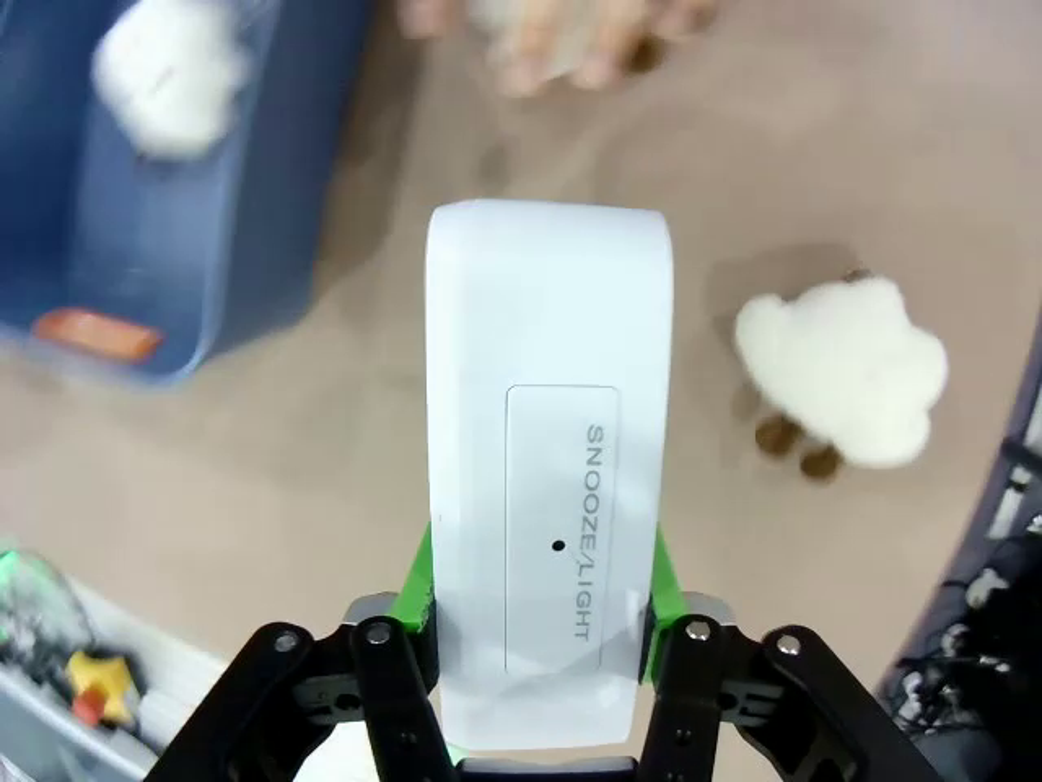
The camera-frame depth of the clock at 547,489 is 4.3 inches.
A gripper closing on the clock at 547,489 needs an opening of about 1.7 inches.
